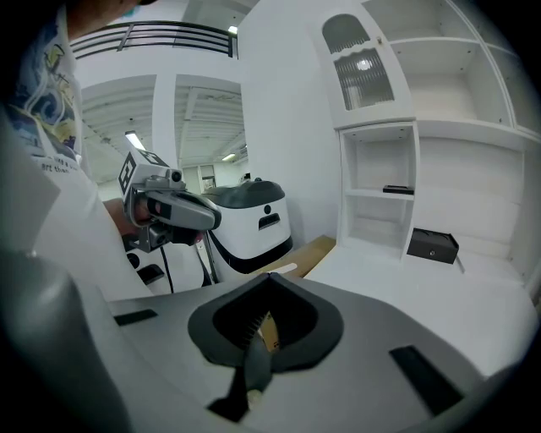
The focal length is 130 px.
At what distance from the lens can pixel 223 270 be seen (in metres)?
0.727

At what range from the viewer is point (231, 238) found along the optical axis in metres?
0.649

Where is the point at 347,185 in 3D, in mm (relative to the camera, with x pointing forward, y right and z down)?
(475, 308, -116)

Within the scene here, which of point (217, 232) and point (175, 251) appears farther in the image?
point (217, 232)

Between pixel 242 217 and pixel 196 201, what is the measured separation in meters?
0.462

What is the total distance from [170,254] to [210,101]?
7.788 ft

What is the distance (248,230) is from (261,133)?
0.976 metres

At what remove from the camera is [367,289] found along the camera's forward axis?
0.297 metres

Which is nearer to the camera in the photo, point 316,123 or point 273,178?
point 316,123

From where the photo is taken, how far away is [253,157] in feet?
4.275

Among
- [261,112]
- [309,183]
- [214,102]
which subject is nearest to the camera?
[309,183]

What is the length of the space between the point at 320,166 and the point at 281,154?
379 millimetres

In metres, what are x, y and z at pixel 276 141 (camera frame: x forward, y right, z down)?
(0.997, 0.041, -0.612)

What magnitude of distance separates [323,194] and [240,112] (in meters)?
2.490

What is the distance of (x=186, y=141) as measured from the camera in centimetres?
277.9

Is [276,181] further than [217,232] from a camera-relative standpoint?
Yes

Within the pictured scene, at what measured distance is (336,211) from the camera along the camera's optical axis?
0.763 meters

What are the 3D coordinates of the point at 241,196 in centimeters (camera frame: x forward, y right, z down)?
(64.2, -15.7, -8.9)

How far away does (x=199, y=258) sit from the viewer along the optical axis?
0.548 metres

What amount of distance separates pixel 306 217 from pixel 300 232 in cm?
14.9

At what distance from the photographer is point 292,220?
1.083 m

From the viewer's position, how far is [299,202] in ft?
3.221

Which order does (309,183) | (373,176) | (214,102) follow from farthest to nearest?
1. (214,102)
2. (309,183)
3. (373,176)
